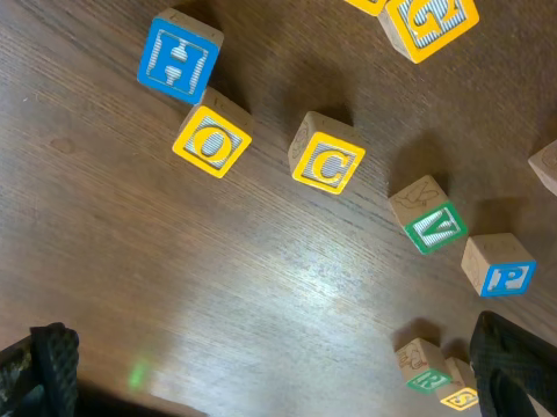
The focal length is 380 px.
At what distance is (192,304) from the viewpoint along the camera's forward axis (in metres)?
0.301

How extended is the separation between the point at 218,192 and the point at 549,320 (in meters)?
0.305

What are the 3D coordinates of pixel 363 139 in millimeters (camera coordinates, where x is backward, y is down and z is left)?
(-225, -41, -50)

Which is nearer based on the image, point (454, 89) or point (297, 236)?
point (454, 89)

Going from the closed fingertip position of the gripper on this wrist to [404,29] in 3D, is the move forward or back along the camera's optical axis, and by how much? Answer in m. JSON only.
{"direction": "forward", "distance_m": 0.067}

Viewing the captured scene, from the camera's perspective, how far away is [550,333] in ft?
1.120

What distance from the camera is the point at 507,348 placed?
77 mm

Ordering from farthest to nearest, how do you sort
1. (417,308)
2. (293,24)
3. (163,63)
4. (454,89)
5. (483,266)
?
(417,308)
(483,266)
(454,89)
(293,24)
(163,63)

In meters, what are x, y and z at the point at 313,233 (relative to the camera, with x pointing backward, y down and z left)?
(-0.264, 0.017, -0.024)

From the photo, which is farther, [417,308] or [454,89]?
[417,308]

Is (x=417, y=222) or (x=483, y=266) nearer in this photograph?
(x=417, y=222)

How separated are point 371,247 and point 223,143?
0.141m

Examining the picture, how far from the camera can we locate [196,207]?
24.7cm

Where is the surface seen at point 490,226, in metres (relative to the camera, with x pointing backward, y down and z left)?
(-0.267, 0.013, -0.147)

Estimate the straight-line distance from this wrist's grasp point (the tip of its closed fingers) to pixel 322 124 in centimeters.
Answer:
13.3

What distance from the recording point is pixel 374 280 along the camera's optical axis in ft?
0.965

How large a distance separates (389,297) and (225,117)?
203 millimetres

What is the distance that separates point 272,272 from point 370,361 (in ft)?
0.497

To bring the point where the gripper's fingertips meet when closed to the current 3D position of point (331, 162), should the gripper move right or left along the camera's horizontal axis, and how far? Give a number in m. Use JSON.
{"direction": "right", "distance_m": 0.032}

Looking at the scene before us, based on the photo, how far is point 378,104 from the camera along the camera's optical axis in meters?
0.213

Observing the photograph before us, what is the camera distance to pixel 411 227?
22.6cm

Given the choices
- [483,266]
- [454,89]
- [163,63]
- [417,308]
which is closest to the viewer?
[163,63]

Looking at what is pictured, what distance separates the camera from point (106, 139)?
0.217 meters

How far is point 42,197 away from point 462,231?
0.868 ft

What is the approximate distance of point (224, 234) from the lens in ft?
0.858

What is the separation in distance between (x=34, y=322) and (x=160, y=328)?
0.107 metres

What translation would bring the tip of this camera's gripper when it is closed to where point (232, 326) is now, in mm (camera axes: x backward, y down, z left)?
(-224, 66, 35)
